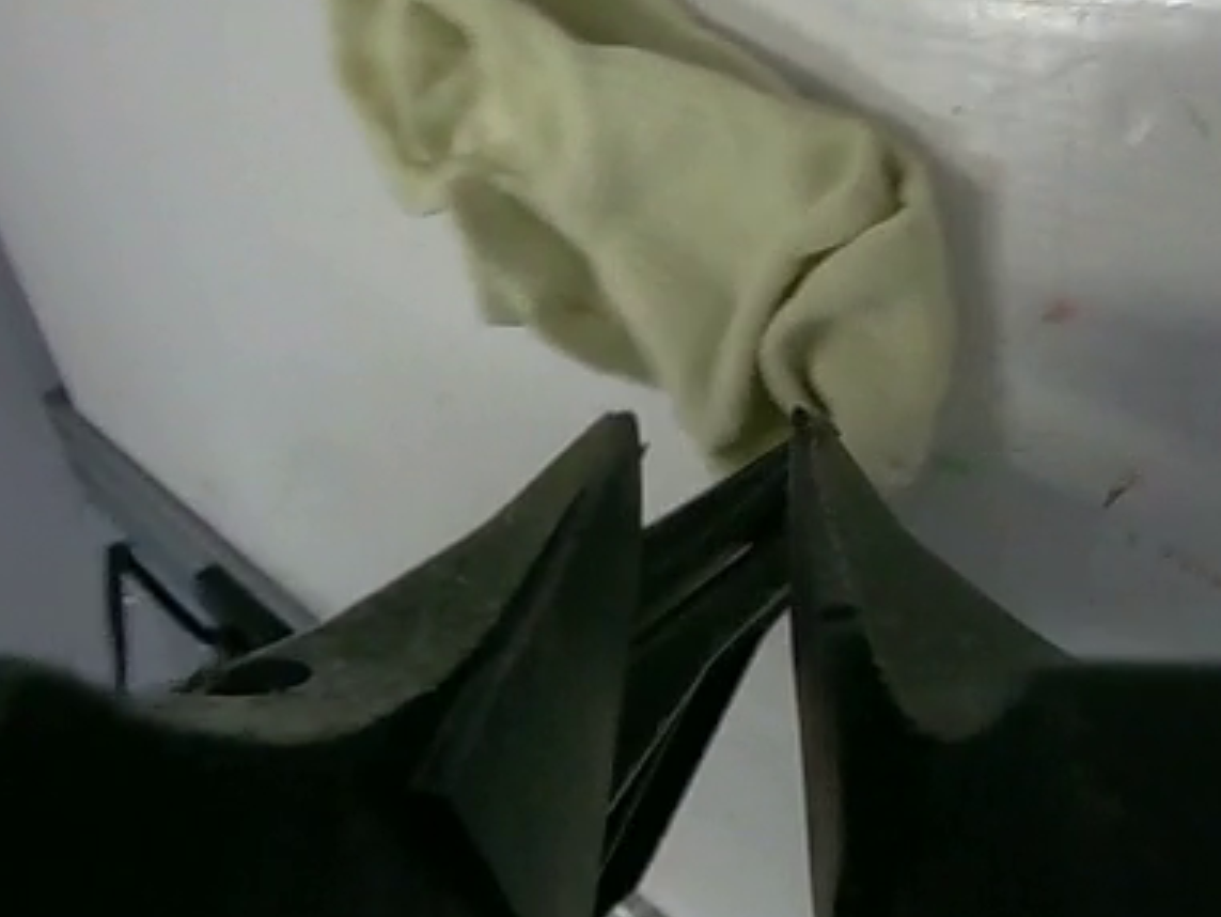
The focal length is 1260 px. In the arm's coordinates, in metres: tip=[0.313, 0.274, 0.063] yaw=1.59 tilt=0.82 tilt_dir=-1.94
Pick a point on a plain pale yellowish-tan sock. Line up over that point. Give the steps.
Plain pale yellowish-tan sock: pixel (713, 235)
Going straight down, the gripper lands at: (969, 281)
Offset right in the image ≈ -0.041 m
Offset up in the image ≈ -0.006 m (measured parallel to the ground, though from here the point appears above the landing spot)
Image right, in the arm's axes = (cos(yaw), sin(yaw)) = (cos(1.59), sin(1.59)) = (-0.019, 1.000)
Image up, in the arm's axes = (-sin(yaw), cos(yaw)) = (-1.000, -0.019)
Move = offset right × image right + offset up × image up = -0.041 × (-0.019, 1.000) + (-0.006) × (-1.000, -0.019) = (0.007, -0.041) m
Goal = tip + move = (0.313, 0.274) + (0.007, -0.041) = (0.320, 0.233) m
Distance to move = √(0.007² + (-0.041)²) = 0.042 m
Lined up to begin with (within 0.02 m)? 0.042 ≥ 0.02, so no
